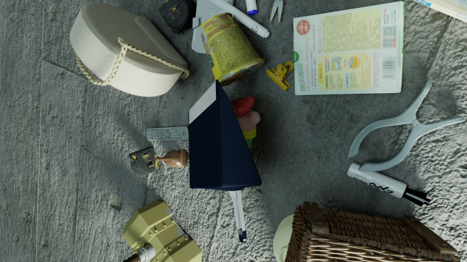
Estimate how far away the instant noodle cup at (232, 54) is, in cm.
60.7
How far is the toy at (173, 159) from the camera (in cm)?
75.8
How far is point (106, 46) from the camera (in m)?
0.614
